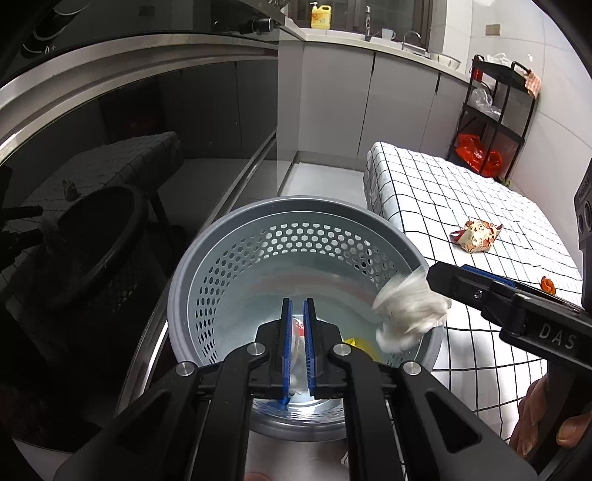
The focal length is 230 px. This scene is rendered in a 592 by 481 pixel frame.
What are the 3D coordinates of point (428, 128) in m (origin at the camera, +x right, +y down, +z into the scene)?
(0.723, -0.656, 0.967)

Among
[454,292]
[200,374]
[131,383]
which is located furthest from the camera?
[131,383]

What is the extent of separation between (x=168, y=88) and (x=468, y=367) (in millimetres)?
447

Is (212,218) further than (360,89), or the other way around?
(360,89)

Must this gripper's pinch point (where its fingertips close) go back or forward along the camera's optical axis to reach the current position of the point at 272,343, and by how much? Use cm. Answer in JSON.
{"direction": "back", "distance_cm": 4.6}

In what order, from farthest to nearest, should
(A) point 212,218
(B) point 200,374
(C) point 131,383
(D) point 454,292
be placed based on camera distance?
(A) point 212,218, (C) point 131,383, (D) point 454,292, (B) point 200,374

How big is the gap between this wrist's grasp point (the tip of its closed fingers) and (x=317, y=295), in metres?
0.24

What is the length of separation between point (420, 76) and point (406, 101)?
0.581 feet

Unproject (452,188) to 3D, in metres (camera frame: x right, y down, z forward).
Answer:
(0.342, -0.129, 0.400)

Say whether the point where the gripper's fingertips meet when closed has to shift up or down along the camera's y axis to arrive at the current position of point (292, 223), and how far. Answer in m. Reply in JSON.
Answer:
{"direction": "up", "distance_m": 0.067}

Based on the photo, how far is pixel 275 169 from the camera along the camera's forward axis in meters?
0.82

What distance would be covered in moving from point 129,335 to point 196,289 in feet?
0.37

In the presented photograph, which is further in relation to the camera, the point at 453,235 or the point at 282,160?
the point at 282,160

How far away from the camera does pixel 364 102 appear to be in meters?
0.97

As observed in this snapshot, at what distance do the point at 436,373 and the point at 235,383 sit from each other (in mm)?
192

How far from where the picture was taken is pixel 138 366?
202 mm

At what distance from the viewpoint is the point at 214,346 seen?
0.23 meters

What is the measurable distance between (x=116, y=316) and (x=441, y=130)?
1456 millimetres

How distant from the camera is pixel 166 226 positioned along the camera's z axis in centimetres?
26.1

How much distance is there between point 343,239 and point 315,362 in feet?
0.81

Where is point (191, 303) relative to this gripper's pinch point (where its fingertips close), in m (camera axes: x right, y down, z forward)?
(-0.104, 0.021, 0.073)

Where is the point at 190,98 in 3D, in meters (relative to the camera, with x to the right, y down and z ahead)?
(-0.142, -0.200, 0.231)

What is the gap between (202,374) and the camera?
0.225 ft

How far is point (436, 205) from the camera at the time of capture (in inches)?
13.59

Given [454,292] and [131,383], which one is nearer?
[454,292]

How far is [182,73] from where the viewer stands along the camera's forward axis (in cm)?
19.3

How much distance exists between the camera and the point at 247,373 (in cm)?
6.6
